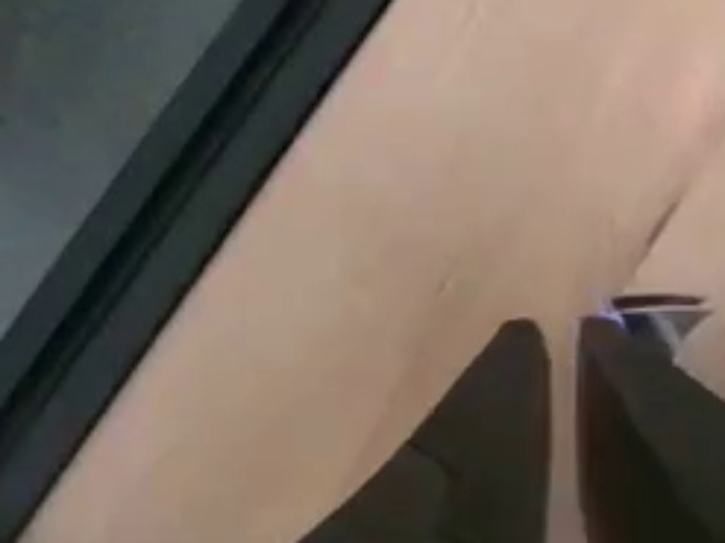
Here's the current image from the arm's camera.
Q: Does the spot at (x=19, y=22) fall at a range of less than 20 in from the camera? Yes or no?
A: No
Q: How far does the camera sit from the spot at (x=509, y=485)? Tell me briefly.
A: Roughly 2.6 in.
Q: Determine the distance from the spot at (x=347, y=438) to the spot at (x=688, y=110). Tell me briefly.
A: ~3.0 in
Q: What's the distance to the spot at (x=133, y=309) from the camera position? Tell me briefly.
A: Close to 6.1 in.
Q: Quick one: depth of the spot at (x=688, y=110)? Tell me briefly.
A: 5.8 in or so.
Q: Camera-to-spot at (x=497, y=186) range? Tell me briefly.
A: Maybe 5.9 in.
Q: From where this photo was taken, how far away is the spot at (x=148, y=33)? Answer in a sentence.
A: Its depth is about 40.8 in.
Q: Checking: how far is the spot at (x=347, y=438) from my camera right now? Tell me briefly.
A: Somewhere near 6.0 in.
